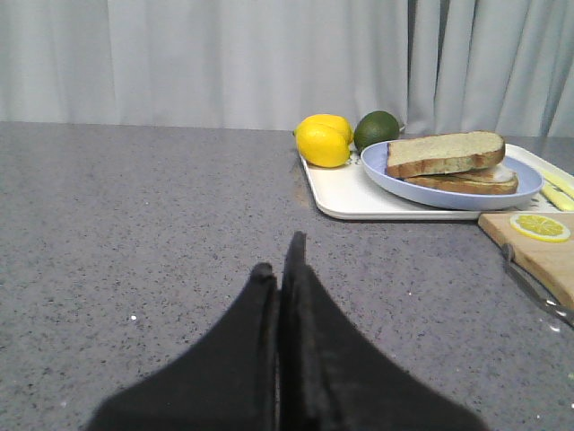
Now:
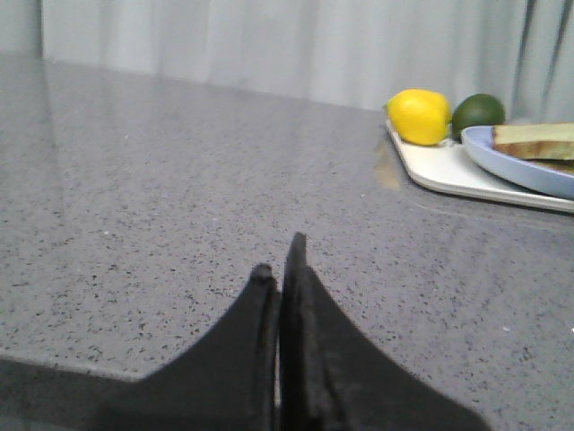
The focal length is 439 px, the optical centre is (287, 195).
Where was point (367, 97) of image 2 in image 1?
[279, 118]
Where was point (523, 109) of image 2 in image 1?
[418, 113]
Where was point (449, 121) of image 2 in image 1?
[351, 141]
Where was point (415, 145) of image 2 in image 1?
[323, 169]
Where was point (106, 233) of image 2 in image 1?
[36, 331]
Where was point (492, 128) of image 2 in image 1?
[387, 146]
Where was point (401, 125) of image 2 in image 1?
[308, 153]
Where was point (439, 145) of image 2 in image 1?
[344, 164]
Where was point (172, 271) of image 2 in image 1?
[103, 361]
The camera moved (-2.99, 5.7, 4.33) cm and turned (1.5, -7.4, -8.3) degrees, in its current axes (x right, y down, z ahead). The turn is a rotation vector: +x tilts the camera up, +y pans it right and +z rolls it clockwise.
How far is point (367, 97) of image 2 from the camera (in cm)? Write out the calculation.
In image 1: (279, 118)
Lens distortion: small
With the camera's turn undone = (279, 118) rotated by (-1.5, 7.4, 8.3) degrees = (346, 133)
Parallax in y = 133 - 97 = 36 px
Pixels from centre = 133 - 195 = -62 px
Depth = (focal length × move down - pixels from centre × move ahead) / parallax = (439 × 5.7 - (-62) × 4.33) / 36 = (2502.3 - (-268.46)) / 36 = 2770.76 / 36 = 77.0 cm
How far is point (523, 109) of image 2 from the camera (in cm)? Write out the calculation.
In image 1: (418, 113)
Lens distortion: small
With the camera's turn undone = (418, 113) rotated by (-1.5, 7.4, 8.3) degrees = (492, 146)
Parallax in y = 146 - 109 = 37 px
Pixels from centre = 146 - 195 = -49 px
Depth = (focal length × move down - pixels from centre × move ahead) / parallax = (439 × 5.7 - (-49) × 4.33) / 37 = (2502.3 - (-212.17)) / 37 = 2714.47 / 37 = 73.4 cm
